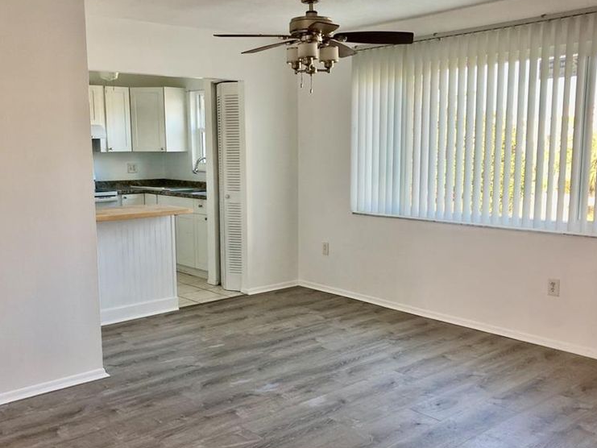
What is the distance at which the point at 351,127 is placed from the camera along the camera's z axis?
17.7ft

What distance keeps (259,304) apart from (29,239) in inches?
96.8

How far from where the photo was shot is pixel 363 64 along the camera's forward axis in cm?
521

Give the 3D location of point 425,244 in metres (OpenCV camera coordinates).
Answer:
(1.06, 0.17, 4.91)

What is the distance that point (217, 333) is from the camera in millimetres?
4506

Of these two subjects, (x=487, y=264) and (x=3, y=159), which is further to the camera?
(x=487, y=264)

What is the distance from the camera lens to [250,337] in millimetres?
4411

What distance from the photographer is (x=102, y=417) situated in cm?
307

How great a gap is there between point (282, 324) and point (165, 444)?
2028 millimetres

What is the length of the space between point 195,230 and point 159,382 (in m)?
2.94

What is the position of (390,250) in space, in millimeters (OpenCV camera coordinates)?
(811, 241, 5202)

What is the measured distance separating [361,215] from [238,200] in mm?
1199

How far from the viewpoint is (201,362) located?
12.7 feet

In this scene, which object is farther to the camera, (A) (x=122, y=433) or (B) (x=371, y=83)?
(B) (x=371, y=83)

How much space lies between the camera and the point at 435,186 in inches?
188

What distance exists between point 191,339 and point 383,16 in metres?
2.93

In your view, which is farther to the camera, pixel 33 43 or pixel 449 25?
pixel 449 25

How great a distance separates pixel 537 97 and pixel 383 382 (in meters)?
2.21

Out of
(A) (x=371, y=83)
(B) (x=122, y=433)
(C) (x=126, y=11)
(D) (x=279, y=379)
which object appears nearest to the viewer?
(B) (x=122, y=433)

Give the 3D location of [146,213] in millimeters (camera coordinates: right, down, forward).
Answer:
(-1236, -87, 4724)

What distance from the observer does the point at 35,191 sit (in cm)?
330

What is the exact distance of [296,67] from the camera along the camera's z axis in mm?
3390

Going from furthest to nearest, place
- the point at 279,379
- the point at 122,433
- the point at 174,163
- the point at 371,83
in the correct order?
the point at 174,163
the point at 371,83
the point at 279,379
the point at 122,433
